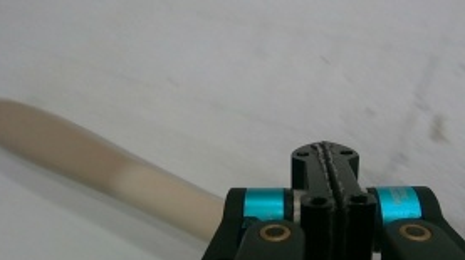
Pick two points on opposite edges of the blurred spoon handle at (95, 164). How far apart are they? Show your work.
Actual span ≈ 2.1 cm
Opposite edges: (87, 184), (107, 140)
Span in pixels = √((107 − 87)² + (184 − 140)²) = 48 px
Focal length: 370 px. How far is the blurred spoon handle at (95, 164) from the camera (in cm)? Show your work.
Depth = focal length × actual span / span in pixels = 370 × 2.1 / 48 = 16.2 cm
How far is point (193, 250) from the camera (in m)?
0.123
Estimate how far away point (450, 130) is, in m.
0.125
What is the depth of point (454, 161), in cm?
12.0
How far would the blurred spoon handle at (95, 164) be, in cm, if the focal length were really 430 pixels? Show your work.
Depth = focal length × actual span / span in pixels = 430 × 2.1 / 48 = 18.8 cm
